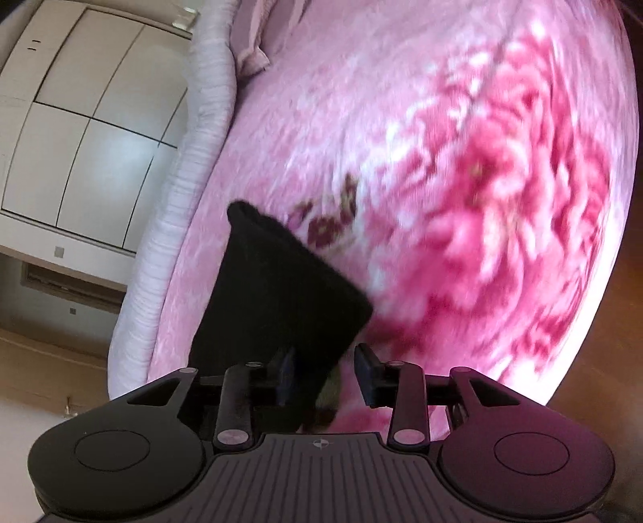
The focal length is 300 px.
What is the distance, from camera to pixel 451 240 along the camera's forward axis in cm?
14.9

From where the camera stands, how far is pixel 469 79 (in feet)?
0.50

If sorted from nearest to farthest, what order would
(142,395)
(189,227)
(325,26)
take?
1. (142,395)
2. (325,26)
3. (189,227)

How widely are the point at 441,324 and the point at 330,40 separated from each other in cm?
47.8

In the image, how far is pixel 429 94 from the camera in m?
0.18

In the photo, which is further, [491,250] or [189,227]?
[189,227]

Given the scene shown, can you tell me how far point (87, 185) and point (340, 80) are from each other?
2268 millimetres

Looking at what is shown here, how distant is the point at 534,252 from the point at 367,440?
12.3 cm

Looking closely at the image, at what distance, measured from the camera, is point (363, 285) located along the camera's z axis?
19.3 cm

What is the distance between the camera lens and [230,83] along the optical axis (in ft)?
2.32

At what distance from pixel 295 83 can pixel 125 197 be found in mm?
2011

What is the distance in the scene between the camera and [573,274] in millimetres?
102

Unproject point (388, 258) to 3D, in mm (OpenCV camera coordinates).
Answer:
(42, -13, 183)

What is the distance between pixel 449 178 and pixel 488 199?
0.03 m

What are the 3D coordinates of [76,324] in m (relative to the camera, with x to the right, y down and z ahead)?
(-3.050, 0.564, 2.766)

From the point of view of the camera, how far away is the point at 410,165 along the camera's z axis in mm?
184

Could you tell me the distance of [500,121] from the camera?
133 mm

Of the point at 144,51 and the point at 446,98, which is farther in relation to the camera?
the point at 144,51

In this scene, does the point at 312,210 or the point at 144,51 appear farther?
the point at 144,51

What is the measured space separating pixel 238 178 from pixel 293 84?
8.34 inches

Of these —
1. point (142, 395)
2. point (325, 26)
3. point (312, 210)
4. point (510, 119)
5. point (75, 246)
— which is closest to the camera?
point (142, 395)

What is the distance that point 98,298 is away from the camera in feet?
9.61

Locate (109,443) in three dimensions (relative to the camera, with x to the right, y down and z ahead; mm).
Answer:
(-46, 36, 46)
